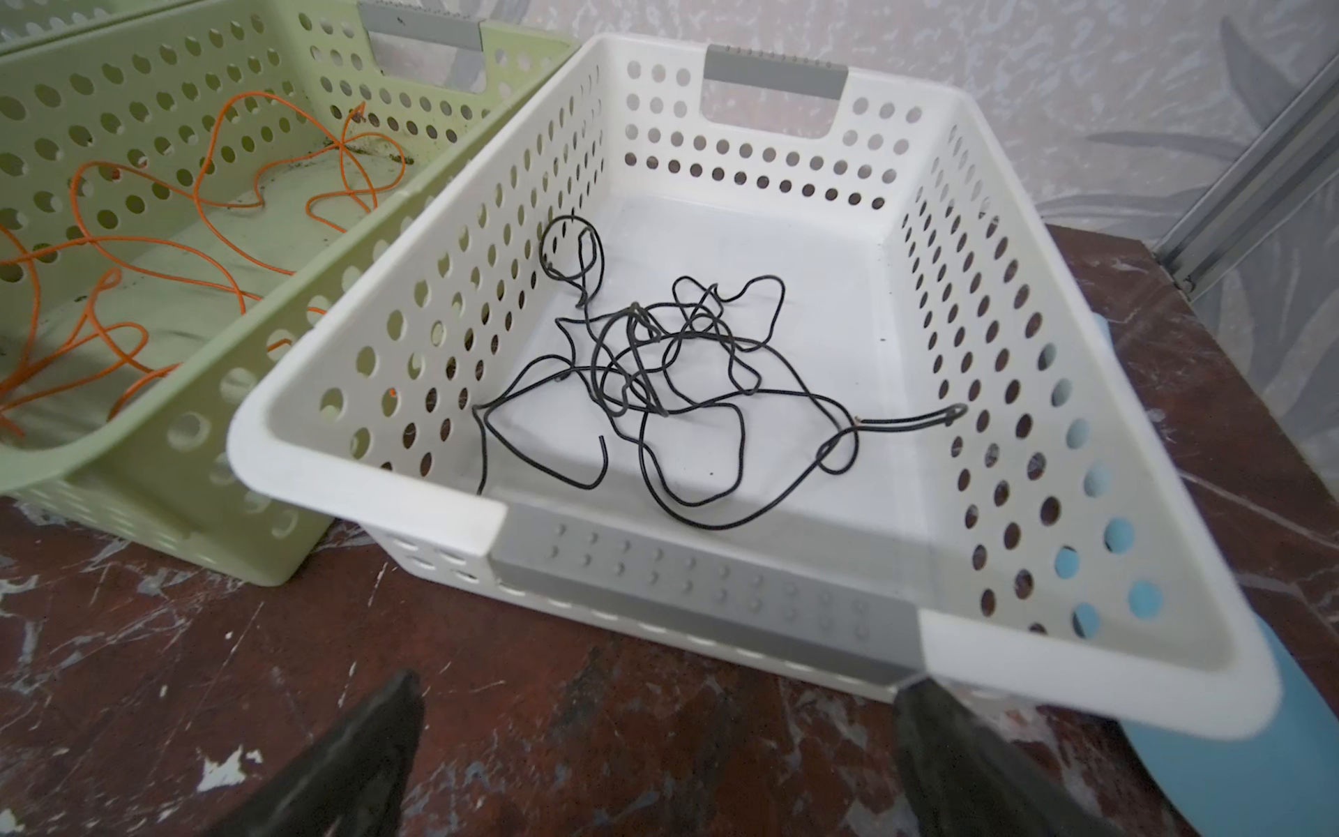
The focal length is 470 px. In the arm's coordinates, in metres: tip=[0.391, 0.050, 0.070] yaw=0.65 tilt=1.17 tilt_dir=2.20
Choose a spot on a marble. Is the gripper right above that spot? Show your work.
Marble: pixel (174, 678)
Where the gripper would land: (634, 745)
Error right in the image ≈ -0.142 m
Error up in the image ≈ 0.016 m
Image right, in the arm's axes = (cos(yaw), sin(yaw)) = (cos(0.65), sin(0.65)) = (0.796, 0.605)
Image up, in the arm's axes = (-sin(yaw), cos(yaw)) = (-0.605, 0.796)
Move = error right · image right + error up · image up = -0.142 · (0.796, 0.605) + 0.016 · (-0.605, 0.796) = (-0.123, -0.073) m
Goal = tip + move = (0.391, 0.050) + (-0.123, -0.073) = (0.268, -0.023) m
Length of the move = √((-0.123)² + (-0.073)²) = 0.143 m
Lined up (within 0.02 m)? 0.143 ≥ 0.02, so no
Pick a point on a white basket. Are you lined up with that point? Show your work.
White basket: pixel (839, 594)
Where the gripper would land: (634, 745)
Error right in the image ≈ 0.035 m
Error up in the image ≈ 0.011 m
Image right, in the arm's axes = (cos(yaw), sin(yaw)) = (cos(0.65), sin(0.65)) = (0.796, 0.605)
Image up, in the arm's axes = (-sin(yaw), cos(yaw)) = (-0.605, 0.796)
Move = error right · image right + error up · image up = 0.035 · (0.796, 0.605) + 0.011 · (-0.605, 0.796) = (0.021, 0.030) m
Goal = tip + move = (0.391, 0.050) + (0.021, 0.030) = (0.412, 0.080) m
Length of the move = √(0.021² + 0.030²) = 0.037 m
Lined up (within 0.02 m)? 0.037 ≥ 0.02, so no
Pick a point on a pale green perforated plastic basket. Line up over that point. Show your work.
Pale green perforated plastic basket: pixel (118, 91)
Where the gripper would land: (634, 745)
Error right in the image ≈ -0.262 m
Error up in the image ≈ 0.247 m
Image right, in the arm's axes = (cos(yaw), sin(yaw)) = (cos(0.65), sin(0.65)) = (0.796, 0.605)
Image up, in the arm's axes = (-sin(yaw), cos(yaw)) = (-0.605, 0.796)
Move = error right · image right + error up · image up = -0.262 · (0.796, 0.605) + 0.247 · (-0.605, 0.796) = (-0.358, 0.038) m
Goal = tip + move = (0.391, 0.050) + (-0.358, 0.038) = (0.033, 0.088) m
Length of the move = √((-0.358)² + 0.038²) = 0.360 m
Lined up already (within 0.02 m)? 0.360 ≥ 0.02, so no
